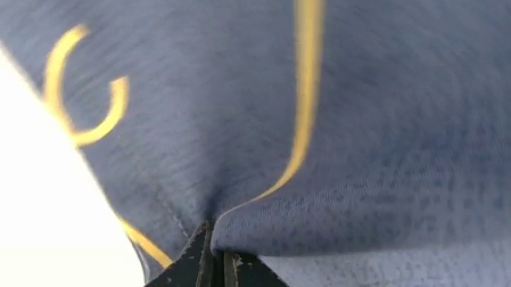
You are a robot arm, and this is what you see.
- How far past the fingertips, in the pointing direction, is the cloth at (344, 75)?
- 0.007 m
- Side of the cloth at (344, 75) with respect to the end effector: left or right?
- right
